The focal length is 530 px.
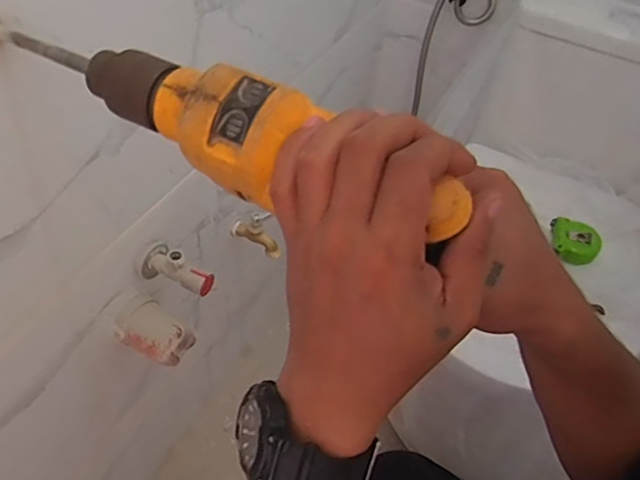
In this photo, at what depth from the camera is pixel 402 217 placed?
219mm

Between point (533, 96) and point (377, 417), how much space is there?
0.791 metres

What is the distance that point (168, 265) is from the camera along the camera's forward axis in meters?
0.603

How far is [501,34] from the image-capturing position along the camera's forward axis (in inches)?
33.39

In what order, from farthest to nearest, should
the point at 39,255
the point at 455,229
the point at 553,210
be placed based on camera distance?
the point at 553,210, the point at 39,255, the point at 455,229

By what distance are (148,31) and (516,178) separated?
0.661 meters

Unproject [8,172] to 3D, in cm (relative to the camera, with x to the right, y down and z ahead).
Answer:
(-23.7, -5.2, 40.6)

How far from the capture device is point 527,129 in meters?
0.927

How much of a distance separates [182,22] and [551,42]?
1.886 ft

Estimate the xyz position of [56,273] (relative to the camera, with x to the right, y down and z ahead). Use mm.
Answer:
(-248, 32, 502)

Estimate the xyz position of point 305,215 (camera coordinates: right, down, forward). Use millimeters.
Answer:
(-7, -12, 246)

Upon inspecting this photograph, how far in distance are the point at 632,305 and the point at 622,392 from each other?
0.454 metres

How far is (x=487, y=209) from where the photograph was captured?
25.3 centimetres

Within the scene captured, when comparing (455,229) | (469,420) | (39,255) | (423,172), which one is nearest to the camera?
(423,172)

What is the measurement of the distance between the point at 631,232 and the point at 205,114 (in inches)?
31.48

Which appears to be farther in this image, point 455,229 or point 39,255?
point 39,255

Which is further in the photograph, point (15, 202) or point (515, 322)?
point (15, 202)

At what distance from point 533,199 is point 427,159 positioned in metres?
0.768

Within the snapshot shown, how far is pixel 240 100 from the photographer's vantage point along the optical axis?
268mm

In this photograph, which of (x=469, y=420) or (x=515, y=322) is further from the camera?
(x=469, y=420)

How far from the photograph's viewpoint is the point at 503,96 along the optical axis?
92.0 cm

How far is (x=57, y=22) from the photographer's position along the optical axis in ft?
1.280

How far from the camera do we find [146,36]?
47.9 centimetres
